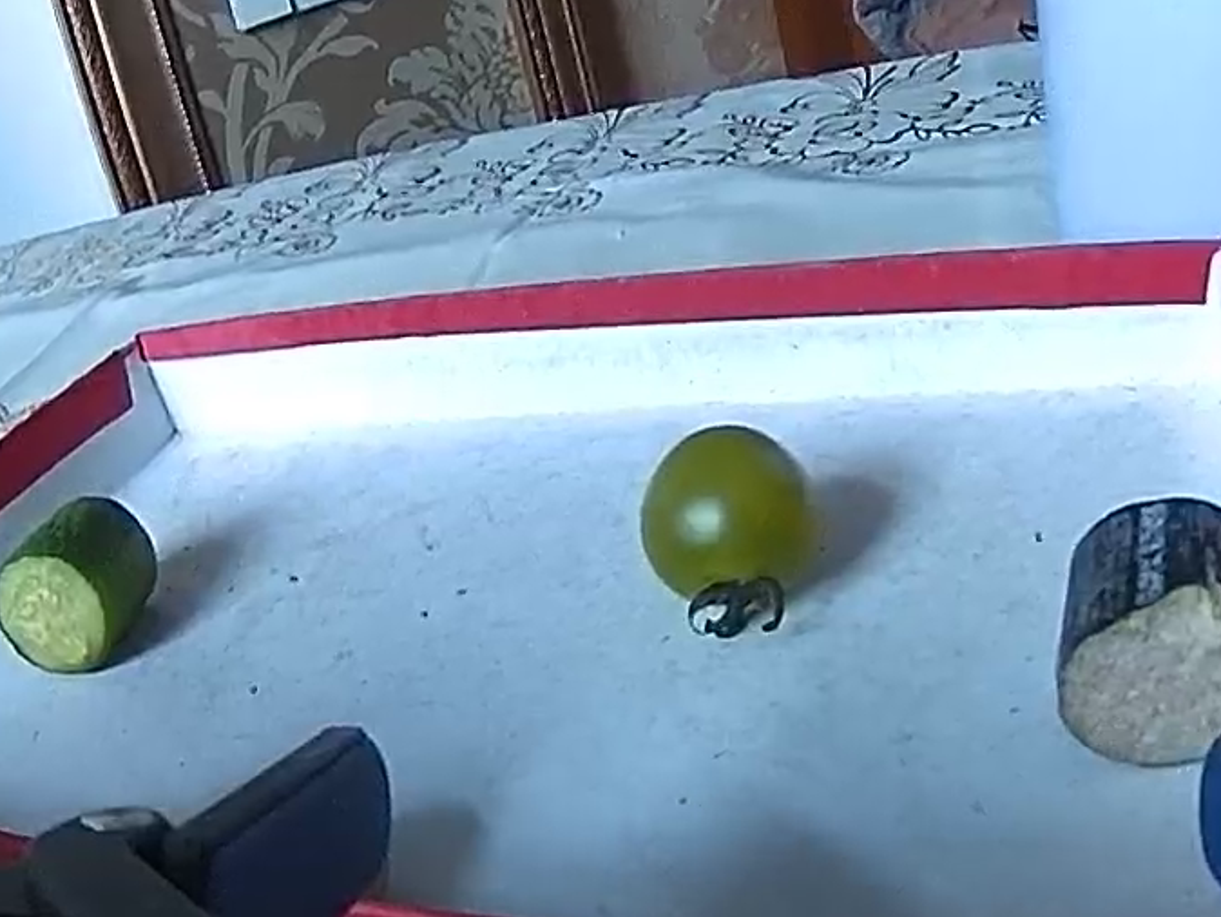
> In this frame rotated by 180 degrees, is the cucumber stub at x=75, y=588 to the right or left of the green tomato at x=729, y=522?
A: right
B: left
A
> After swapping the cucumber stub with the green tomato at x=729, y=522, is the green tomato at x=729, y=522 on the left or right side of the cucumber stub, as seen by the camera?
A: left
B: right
A
